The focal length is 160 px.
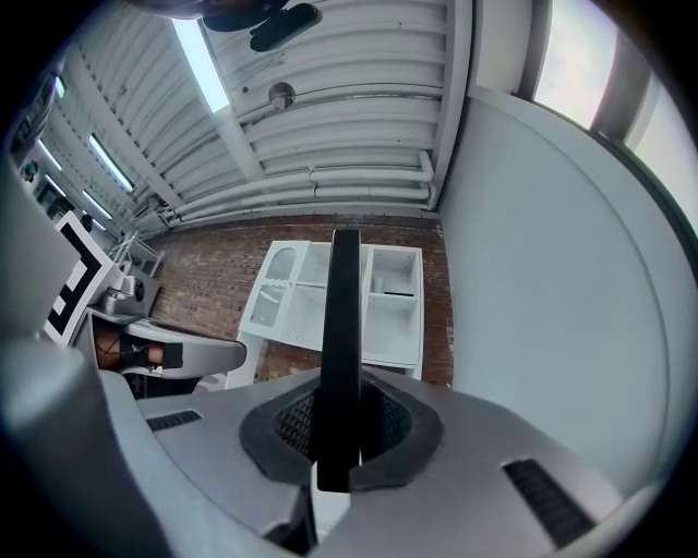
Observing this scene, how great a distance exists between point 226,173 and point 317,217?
138.8 centimetres

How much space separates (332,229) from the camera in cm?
151.6

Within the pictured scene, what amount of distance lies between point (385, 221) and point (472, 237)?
80.6 cm

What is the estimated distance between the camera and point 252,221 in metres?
1.765

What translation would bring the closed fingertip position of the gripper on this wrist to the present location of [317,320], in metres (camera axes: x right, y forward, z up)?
(-0.204, 0.961, -0.207)

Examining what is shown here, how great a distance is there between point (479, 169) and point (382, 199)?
2.742 ft

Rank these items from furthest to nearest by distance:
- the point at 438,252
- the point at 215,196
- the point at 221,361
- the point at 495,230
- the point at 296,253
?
the point at 215,196, the point at 438,252, the point at 296,253, the point at 495,230, the point at 221,361

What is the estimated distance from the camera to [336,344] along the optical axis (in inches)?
2.80

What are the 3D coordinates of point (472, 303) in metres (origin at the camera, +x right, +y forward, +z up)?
(0.704, 0.813, -0.124)

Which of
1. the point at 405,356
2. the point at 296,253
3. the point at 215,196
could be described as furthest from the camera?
the point at 215,196

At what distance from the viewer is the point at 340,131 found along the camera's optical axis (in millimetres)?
1139

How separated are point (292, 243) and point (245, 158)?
4.035 feet

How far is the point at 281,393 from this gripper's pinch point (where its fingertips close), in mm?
47

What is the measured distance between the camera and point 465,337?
83.6cm

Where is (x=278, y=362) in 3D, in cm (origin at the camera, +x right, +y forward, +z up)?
(-49.6, 103.6, -56.4)

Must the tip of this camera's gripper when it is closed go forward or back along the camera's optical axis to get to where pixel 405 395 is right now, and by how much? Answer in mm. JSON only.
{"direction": "back", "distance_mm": 38}

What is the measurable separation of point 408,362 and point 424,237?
109.6cm

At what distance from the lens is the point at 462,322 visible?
0.895 m

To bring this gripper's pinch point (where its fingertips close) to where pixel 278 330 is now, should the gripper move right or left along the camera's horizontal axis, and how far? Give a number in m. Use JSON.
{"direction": "left", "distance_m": 0.364}

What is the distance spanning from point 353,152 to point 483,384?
1935mm

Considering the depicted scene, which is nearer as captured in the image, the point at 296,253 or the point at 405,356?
the point at 405,356

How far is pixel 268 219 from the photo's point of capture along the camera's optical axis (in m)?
1.727

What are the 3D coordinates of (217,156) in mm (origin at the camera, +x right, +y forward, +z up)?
(-1550, 1340, 1476)

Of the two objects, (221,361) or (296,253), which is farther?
(296,253)

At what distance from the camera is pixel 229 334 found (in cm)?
117.1

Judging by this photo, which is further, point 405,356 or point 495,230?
point 405,356

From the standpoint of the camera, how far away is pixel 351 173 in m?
1.152
